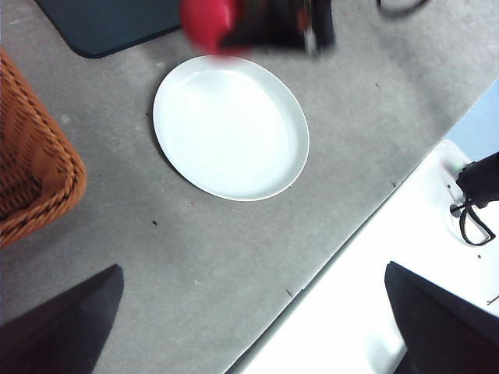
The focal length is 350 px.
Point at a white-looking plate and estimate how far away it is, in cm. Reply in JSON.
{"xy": [230, 128], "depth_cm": 42.2}
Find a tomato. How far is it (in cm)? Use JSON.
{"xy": [204, 19], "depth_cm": 28.5}
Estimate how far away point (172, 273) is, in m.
0.35
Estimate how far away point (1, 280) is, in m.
0.29
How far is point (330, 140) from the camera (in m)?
0.48
